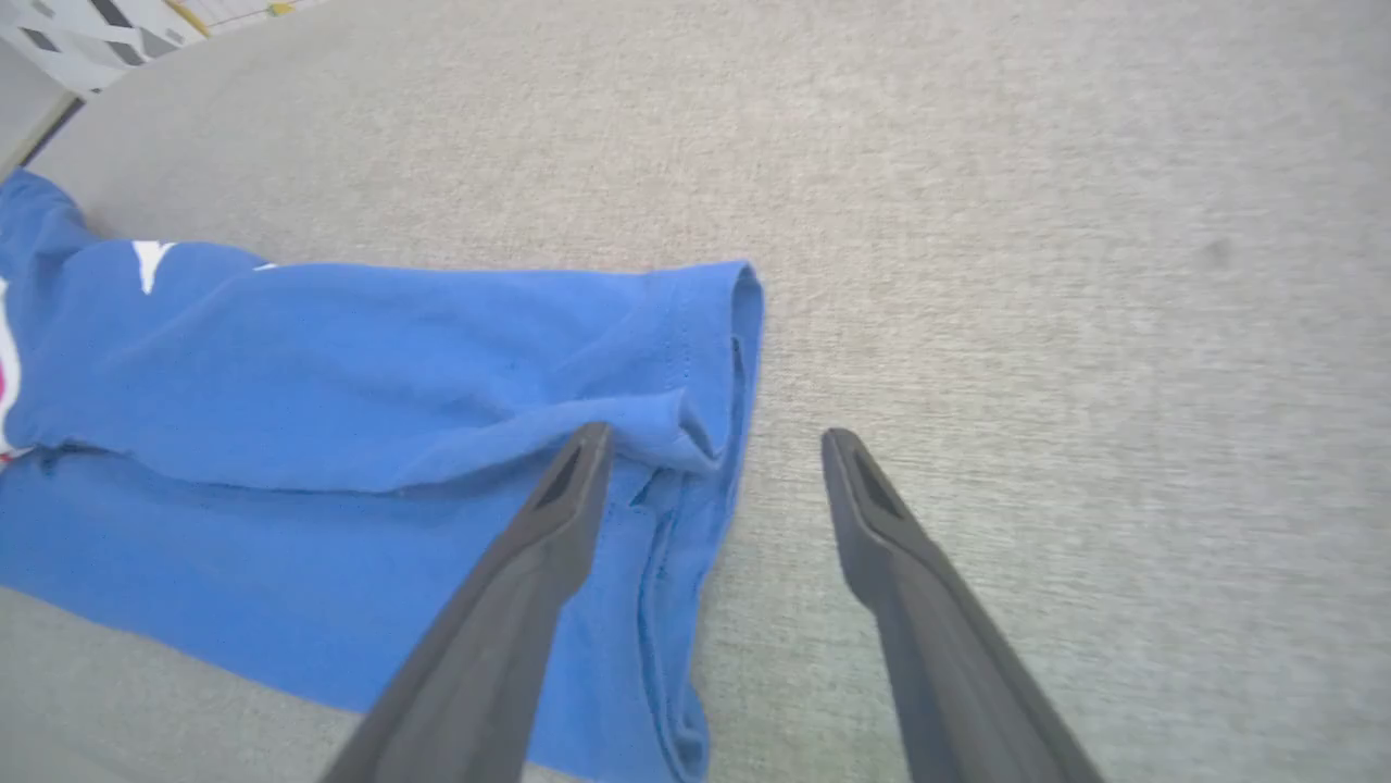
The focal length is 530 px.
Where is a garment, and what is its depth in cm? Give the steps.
Pixel: (291, 422)
Edge pixels: (324, 703), (379, 268)
Size in pixels = √((379 - 324)² + (703 - 268)²) = 438 px
Actual size ≈ 13.2 cm
Distance from the camera = focal length × actual size / size in pixels = 530 × 13.2 / 438 = 16.0 cm
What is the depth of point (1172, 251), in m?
0.143
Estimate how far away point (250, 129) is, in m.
0.270
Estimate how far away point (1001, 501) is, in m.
0.130
